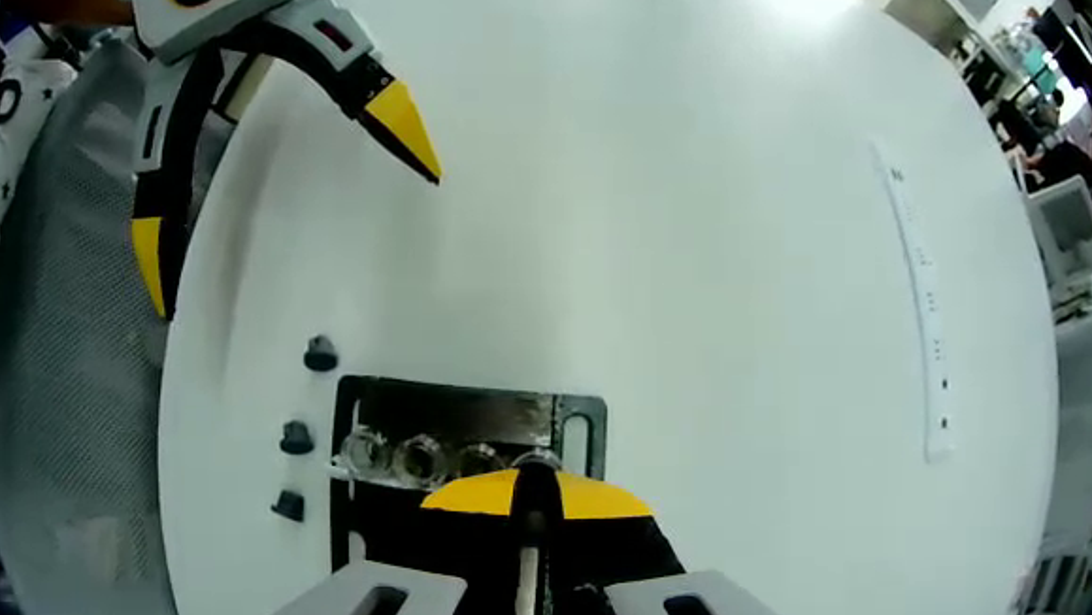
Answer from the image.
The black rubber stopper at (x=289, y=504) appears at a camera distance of six inches.
